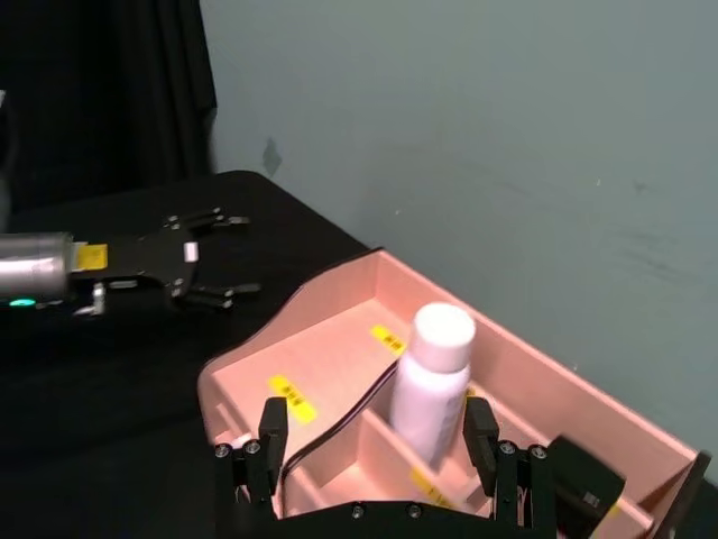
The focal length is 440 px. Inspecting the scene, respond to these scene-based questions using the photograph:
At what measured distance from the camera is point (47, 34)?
2.563ft

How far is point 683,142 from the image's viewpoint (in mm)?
337

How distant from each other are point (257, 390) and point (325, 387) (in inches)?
2.04

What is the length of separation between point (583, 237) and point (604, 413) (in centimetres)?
19.5

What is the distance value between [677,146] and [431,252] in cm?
29.9

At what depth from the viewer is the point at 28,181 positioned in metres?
0.849

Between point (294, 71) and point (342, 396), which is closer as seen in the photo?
point (342, 396)

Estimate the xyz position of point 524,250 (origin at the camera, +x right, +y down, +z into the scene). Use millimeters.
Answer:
(182, -20, 478)

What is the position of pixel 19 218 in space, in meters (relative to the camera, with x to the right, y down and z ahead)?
(-0.520, -0.079, 0.676)

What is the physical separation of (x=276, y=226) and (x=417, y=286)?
38.8 cm

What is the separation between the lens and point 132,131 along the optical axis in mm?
934

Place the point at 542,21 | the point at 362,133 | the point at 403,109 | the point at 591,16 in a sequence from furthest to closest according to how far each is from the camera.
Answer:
the point at 362,133
the point at 403,109
the point at 542,21
the point at 591,16

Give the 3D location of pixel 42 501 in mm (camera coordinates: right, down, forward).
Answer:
(-237, 175, 331)

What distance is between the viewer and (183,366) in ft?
1.491

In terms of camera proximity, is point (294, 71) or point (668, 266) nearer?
point (668, 266)

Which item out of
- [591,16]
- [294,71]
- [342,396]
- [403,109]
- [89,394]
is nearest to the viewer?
[342,396]

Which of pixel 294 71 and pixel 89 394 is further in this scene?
pixel 294 71

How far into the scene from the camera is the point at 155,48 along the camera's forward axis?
851mm

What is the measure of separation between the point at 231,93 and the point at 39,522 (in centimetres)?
77.9

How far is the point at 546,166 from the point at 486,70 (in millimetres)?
116

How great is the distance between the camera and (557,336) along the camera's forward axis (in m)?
0.479

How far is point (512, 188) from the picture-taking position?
0.465m

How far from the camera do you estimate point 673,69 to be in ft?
1.078
